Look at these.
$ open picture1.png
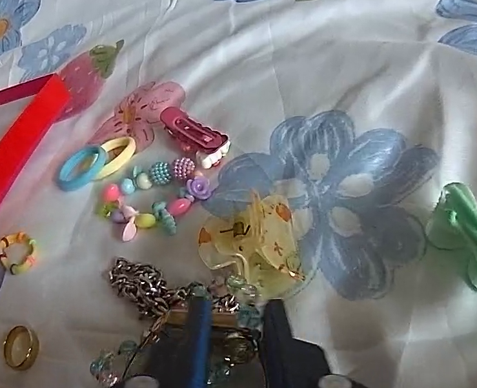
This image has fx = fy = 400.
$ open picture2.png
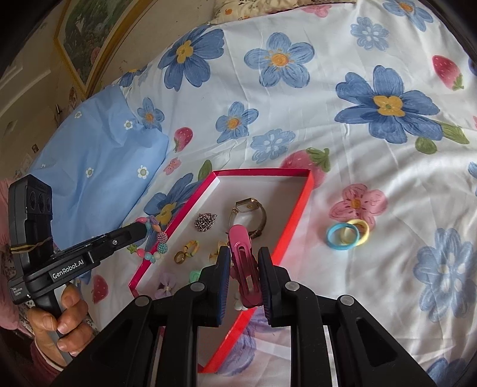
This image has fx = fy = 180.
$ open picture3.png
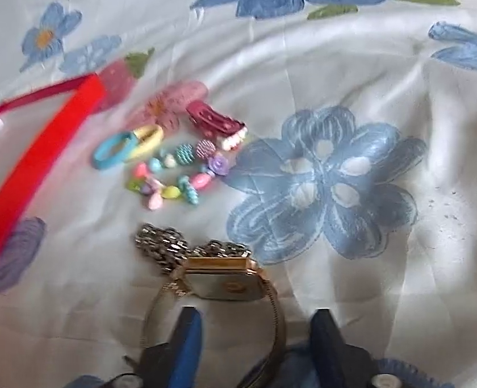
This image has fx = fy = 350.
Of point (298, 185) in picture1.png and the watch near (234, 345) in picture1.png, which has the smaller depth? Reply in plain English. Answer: Of point (298, 185) in picture1.png and the watch near (234, 345) in picture1.png, the lower depth value goes to the watch near (234, 345) in picture1.png.
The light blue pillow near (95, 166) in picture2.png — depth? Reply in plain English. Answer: The image puts the light blue pillow near (95, 166) in picture2.png at a depth of 0.603 m.
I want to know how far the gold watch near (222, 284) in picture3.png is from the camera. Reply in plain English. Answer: Relative to the camera, the gold watch near (222, 284) in picture3.png sits at a depth of 0.137 m.
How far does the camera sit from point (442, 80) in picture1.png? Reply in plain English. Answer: Along the camera's viewing axis, point (442, 80) in picture1.png is 0.189 m out.
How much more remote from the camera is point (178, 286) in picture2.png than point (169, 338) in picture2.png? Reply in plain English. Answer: Taking point (169, 338) in picture2.png as the reference, point (178, 286) in picture2.png is farther away by 0.194 m.
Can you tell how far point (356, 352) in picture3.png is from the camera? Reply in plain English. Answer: Measured from the camera, point (356, 352) in picture3.png is 0.085 m away.
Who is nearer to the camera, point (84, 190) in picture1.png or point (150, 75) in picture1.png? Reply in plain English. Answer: Looking at point (84, 190) in picture1.png and point (150, 75) in picture1.png, what sits nearer the lens is point (84, 190) in picture1.png.
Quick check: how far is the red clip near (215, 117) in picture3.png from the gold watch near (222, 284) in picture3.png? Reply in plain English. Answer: Going straight from the red clip near (215, 117) in picture3.png to the gold watch near (222, 284) in picture3.png covers 0.130 m.
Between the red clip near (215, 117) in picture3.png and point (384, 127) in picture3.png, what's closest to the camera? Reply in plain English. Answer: Depth-wise, of the red clip near (215, 117) in picture3.png and point (384, 127) in picture3.png, the nearer is point (384, 127) in picture3.png.
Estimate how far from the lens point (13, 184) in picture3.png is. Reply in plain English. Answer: Point (13, 184) in picture3.png lies at roughly 0.222 m from the camera.
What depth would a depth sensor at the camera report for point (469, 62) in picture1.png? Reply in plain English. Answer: Looking through the camera, point (469, 62) in picture1.png is about 0.185 m away.
